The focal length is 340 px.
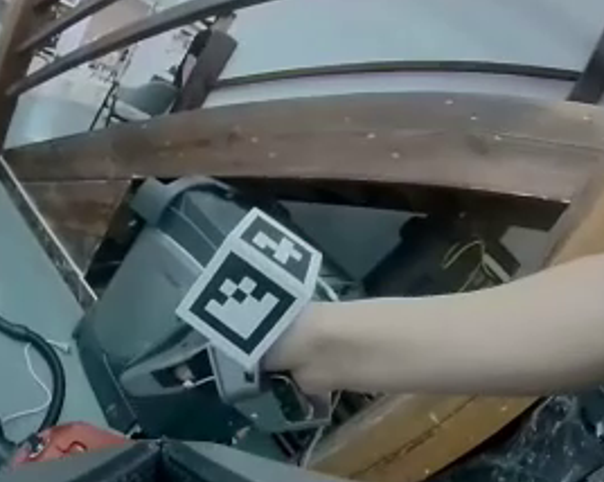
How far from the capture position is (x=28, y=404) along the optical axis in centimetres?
68.1

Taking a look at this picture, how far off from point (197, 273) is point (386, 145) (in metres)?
0.510

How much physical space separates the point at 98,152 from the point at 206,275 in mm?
1150

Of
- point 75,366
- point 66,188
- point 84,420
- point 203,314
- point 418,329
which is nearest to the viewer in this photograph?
point 203,314

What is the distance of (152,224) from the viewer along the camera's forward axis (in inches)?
31.82

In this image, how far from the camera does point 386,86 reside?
214.6cm

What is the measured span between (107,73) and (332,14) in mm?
3999

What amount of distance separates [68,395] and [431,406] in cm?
97.8

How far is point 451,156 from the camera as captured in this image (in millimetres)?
755

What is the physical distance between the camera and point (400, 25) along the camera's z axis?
2.174 m

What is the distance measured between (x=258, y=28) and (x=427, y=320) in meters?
2.801

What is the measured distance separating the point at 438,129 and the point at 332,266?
0.463 metres

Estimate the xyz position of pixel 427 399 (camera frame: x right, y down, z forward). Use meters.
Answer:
(0.239, 0.273, 0.608)

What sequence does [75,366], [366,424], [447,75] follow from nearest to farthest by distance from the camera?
1. [366,424]
2. [75,366]
3. [447,75]

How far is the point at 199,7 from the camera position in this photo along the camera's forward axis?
0.814 meters

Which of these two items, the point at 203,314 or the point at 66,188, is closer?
the point at 203,314

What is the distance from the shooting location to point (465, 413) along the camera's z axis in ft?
1.939

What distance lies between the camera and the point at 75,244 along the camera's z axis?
1.142m

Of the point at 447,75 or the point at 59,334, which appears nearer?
the point at 59,334

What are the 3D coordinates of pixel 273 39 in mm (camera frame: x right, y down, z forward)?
(-118, -1481, 2414)

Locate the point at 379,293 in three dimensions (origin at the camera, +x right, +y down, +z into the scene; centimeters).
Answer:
(28.8, 18.9, 131.3)

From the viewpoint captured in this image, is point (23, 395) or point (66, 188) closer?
point (23, 395)

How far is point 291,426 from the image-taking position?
26.4 centimetres
